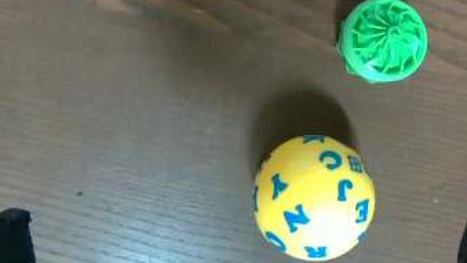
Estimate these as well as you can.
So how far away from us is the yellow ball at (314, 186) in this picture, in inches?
8.6 in
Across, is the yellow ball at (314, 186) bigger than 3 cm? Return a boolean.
True
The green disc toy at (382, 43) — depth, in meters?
0.264 m
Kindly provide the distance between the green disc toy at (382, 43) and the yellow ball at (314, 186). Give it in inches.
3.9 in
